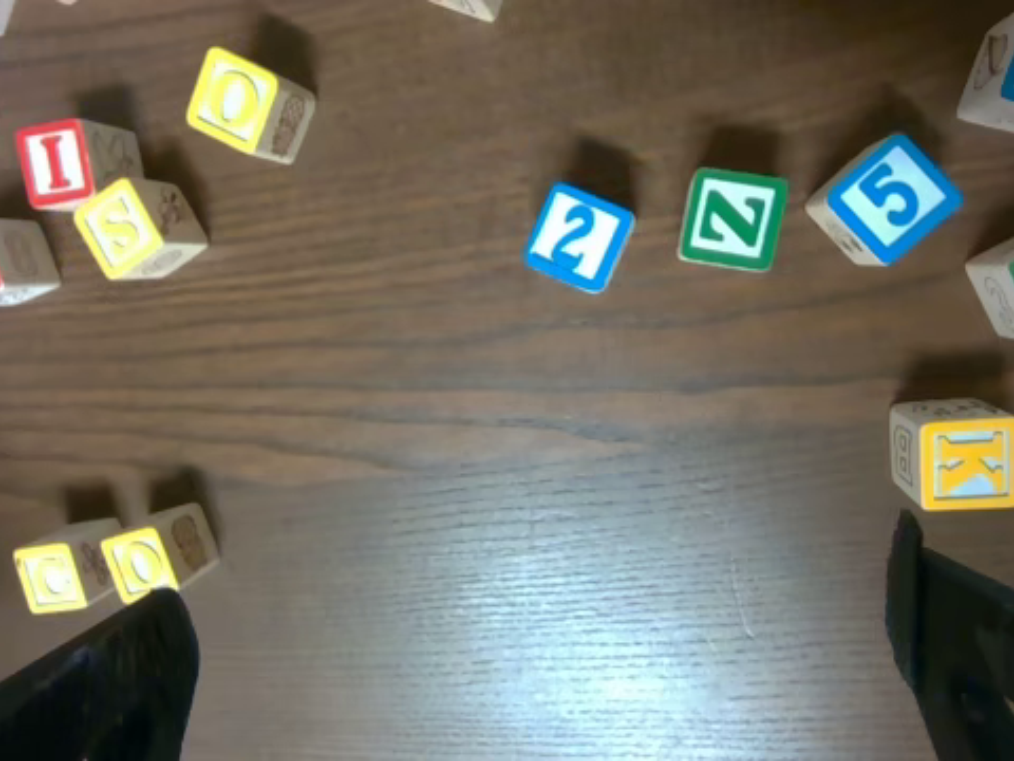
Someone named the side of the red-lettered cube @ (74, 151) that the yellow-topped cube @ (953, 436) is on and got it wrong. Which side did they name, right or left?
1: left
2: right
1
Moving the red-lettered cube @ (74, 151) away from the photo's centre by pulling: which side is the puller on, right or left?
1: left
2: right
1
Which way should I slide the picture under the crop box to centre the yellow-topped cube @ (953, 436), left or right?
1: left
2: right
1
